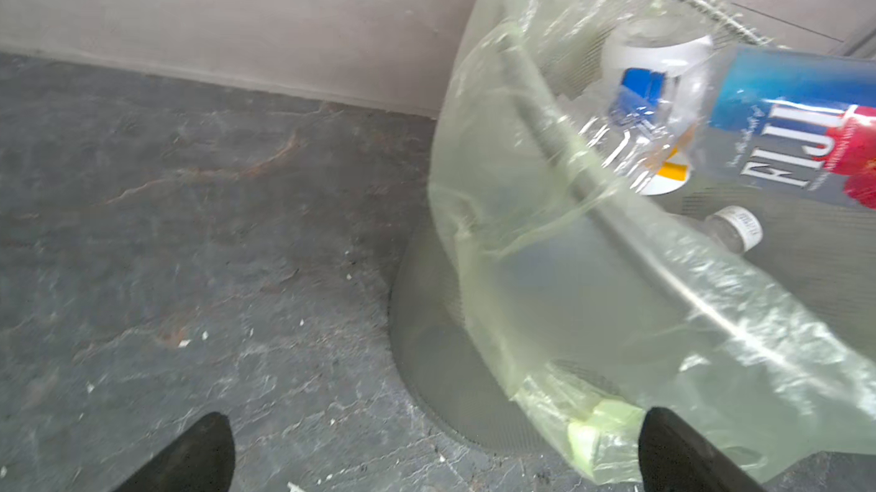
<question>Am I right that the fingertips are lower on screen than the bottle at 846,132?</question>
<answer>Yes.</answer>
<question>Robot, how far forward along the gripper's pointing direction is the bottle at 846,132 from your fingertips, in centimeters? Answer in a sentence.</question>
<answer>Projected onto the approach axis, the distance from the fingertips to the bottle at 846,132 comes to 13.3 cm.</answer>
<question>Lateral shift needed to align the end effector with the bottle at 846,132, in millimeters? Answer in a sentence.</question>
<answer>Taken left-right from the claw, the bottle at 846,132 is located 198 mm to the right.</answer>
